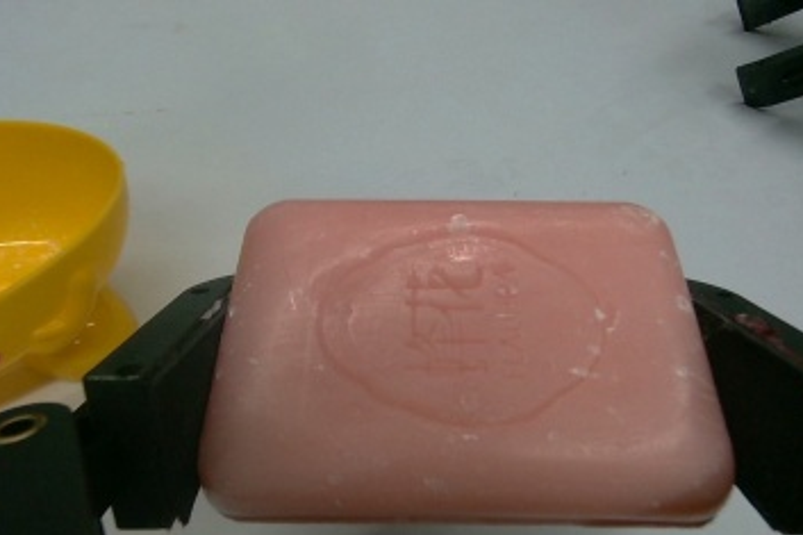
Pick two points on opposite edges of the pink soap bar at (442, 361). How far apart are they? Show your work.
True size ≈ 7.3 cm
Edge pixels: (220, 359), (707, 364)
Size in the image = √((707 - 220)² + (364 - 359)²) = 487 px
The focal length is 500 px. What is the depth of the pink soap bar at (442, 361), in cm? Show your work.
Depth = focal length × true size / size in the image = 500 × 7.3 / 487 = 7.5 cm
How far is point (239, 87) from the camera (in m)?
0.239
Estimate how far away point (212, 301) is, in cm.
8.2
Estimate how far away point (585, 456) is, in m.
0.066
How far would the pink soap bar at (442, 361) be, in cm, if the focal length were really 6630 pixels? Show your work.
Depth = focal length × true size / size in the image = 6630 × 7.3 / 487 = 99.4 cm
